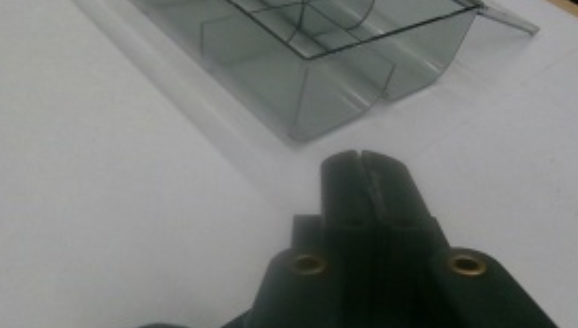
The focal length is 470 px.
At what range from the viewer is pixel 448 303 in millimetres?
62

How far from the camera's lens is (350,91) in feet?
0.637

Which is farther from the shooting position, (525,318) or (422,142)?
(422,142)

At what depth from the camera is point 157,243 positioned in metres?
0.152

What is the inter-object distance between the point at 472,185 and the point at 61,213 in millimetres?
159

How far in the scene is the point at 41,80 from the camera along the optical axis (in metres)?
0.197

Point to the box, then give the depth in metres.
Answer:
(341, 103), 0.196 metres

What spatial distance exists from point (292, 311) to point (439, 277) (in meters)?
0.023

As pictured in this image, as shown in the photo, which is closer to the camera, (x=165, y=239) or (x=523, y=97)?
(x=165, y=239)

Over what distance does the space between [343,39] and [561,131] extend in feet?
0.426

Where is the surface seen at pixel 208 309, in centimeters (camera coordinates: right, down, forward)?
(-2.3, 4.3, 13.8)

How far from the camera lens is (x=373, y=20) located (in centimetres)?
27.8

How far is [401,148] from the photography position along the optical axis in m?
0.207

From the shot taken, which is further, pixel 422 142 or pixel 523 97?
pixel 523 97

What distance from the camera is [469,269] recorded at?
0.070 metres

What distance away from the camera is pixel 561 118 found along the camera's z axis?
25.2cm

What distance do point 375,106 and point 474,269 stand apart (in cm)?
16.4

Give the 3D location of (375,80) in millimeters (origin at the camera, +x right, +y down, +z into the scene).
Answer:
(38, -37, 203)
